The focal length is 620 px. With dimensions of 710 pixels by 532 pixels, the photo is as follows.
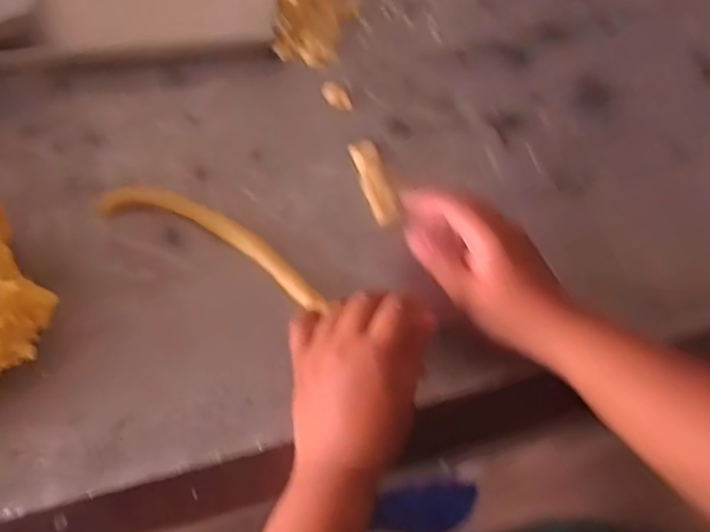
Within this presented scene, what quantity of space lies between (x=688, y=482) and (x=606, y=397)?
7.0 cm

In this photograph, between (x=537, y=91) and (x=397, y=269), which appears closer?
(x=397, y=269)

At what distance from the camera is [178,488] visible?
44.5 centimetres

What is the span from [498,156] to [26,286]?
43.0 cm

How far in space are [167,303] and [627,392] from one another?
350mm

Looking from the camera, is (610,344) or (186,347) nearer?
(610,344)

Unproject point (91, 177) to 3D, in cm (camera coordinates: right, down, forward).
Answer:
(-24.6, -8.3, 55.6)

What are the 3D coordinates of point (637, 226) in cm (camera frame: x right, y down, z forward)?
(25.3, -3.7, 59.1)

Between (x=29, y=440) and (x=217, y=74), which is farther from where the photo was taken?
(x=217, y=74)

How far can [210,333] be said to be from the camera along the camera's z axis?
506 millimetres

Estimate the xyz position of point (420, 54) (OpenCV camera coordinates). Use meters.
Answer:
(0.066, -0.225, 0.661)

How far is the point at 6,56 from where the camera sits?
23.62 inches

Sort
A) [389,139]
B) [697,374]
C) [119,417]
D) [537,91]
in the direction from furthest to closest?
[537,91], [389,139], [119,417], [697,374]

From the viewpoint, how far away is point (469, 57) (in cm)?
67.7

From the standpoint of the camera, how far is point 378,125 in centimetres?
60.6

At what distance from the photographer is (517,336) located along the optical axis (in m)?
0.46

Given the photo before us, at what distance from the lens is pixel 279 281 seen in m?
0.52

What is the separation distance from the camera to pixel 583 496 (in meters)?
0.55

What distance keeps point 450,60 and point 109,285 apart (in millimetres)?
417

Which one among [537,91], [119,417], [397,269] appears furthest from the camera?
[537,91]

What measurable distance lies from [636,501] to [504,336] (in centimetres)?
18.4

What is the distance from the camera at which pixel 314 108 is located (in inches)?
23.98

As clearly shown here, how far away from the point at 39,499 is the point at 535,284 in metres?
0.39
